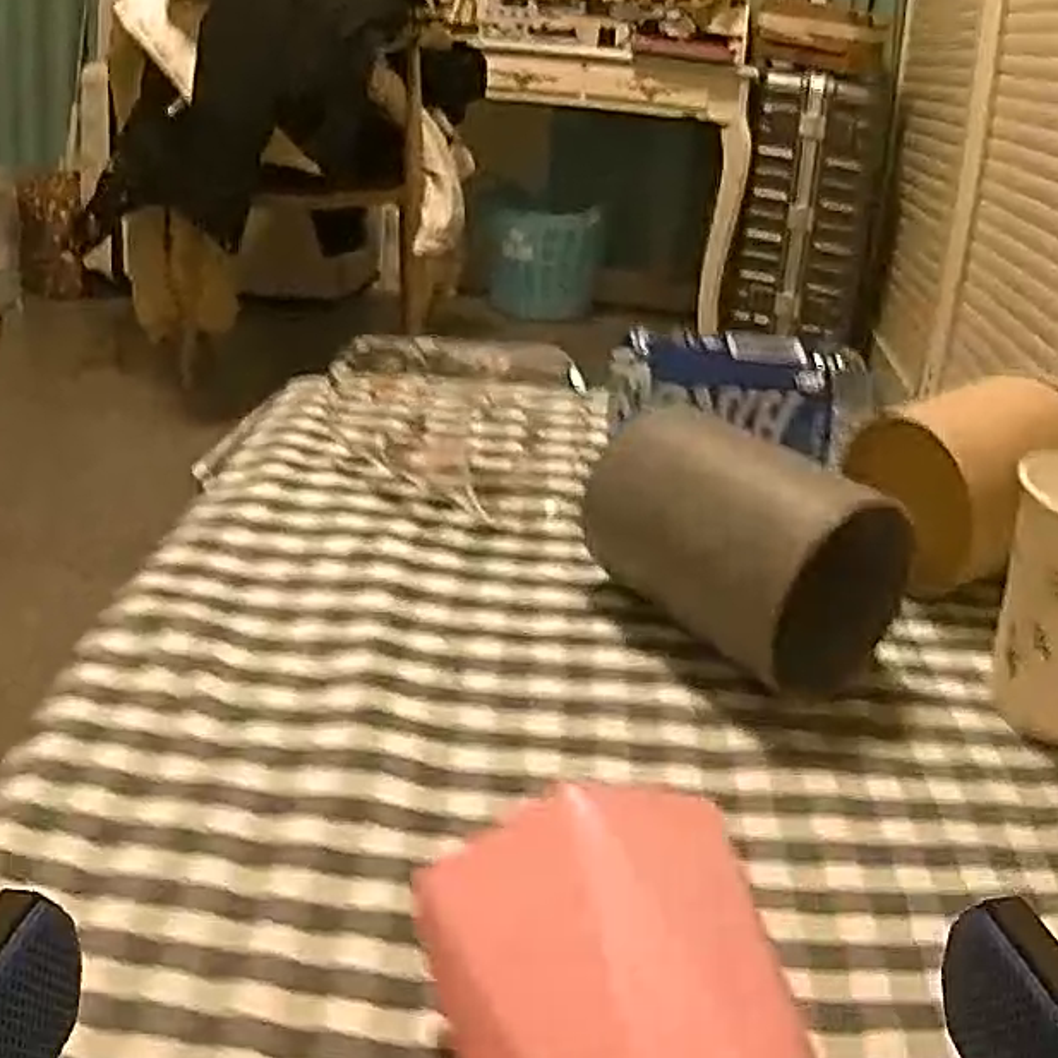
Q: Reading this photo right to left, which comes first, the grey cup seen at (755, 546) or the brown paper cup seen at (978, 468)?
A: the brown paper cup
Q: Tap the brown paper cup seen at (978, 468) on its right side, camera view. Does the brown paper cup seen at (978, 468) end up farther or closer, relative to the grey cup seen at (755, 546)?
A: closer
